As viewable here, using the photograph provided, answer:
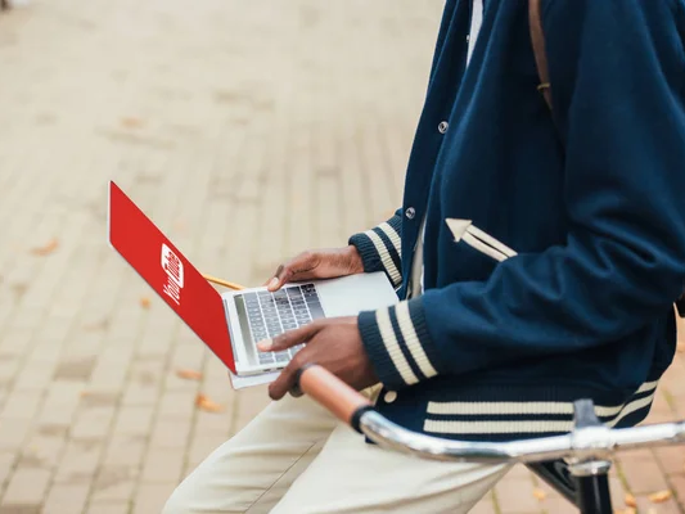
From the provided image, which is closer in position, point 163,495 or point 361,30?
point 163,495

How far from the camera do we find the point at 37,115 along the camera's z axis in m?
7.28

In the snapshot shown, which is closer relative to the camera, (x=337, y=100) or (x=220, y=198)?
(x=220, y=198)

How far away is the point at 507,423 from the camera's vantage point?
1.75 metres

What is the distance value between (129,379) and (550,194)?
312 cm

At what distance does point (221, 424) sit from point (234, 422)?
54mm

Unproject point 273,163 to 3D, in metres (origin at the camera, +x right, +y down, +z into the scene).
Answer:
(-0.44, -0.59, 6.55)

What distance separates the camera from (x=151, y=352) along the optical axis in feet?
15.3

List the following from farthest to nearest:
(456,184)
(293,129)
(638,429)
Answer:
(293,129)
(456,184)
(638,429)

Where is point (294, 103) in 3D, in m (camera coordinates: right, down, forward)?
(-0.34, -1.11, 7.50)

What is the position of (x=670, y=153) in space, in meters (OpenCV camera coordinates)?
(0.49, -0.15, 1.55)

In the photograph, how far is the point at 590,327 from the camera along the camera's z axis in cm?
162

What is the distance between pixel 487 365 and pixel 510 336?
4.6 inches

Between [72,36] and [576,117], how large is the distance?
8.12 metres

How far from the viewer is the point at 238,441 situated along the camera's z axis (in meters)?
2.30

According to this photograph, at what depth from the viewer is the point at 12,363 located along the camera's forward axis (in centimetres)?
458

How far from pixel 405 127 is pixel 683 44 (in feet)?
18.1

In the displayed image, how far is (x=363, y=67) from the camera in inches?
328

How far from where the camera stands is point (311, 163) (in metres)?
6.57

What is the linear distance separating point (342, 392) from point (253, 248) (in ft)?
13.3

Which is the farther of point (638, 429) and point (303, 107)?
point (303, 107)

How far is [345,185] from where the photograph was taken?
627 centimetres

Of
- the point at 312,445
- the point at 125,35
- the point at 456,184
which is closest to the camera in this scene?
the point at 456,184
